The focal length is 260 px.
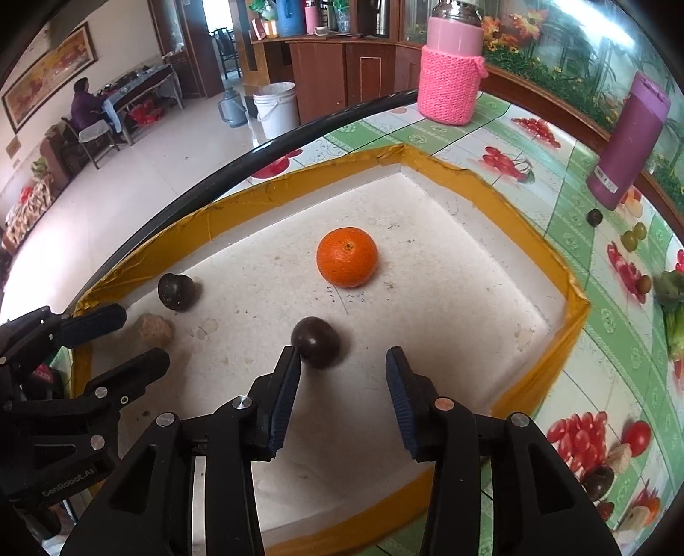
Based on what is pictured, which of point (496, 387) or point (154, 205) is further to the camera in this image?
point (154, 205)

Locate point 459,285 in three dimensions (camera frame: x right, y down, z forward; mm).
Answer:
(77, 0, 157)

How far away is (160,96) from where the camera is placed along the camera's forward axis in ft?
7.932

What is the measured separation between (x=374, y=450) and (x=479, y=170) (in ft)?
0.850

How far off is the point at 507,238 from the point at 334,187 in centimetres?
13.1

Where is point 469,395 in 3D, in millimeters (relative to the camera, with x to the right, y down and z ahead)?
(71, 61, 124)

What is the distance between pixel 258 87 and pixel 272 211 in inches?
84.07

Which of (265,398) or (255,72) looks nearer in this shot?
(265,398)

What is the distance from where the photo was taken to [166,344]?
0.144 metres

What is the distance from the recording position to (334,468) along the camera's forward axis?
109mm

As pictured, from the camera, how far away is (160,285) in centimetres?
14.3

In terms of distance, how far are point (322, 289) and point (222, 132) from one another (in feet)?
7.615

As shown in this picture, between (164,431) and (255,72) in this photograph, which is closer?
(164,431)

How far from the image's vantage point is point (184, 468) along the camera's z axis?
5.3 cm

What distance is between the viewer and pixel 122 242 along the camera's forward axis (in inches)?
49.57

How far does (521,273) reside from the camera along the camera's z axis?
0.472 feet

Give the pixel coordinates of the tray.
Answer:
(573, 308)

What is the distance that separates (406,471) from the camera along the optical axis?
0.349 feet
